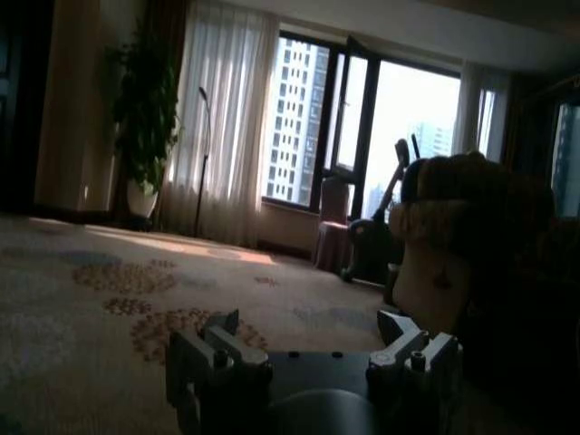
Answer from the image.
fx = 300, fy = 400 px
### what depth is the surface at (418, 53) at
404.4 cm

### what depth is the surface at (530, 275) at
140.0 cm

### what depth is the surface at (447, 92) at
415.8 cm

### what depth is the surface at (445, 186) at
200.2 cm

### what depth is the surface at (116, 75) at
325.3 cm

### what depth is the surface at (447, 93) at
415.8 cm

